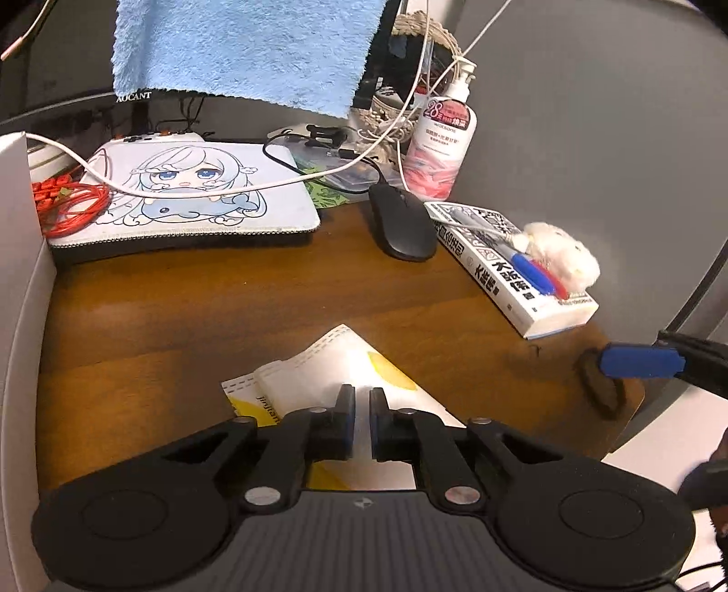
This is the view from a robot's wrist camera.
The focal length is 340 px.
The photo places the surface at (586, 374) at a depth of two hundred fifty-one millimetres.
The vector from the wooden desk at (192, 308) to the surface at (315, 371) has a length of ninety-one millimetres.
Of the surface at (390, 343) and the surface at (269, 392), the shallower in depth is the surface at (269, 392).
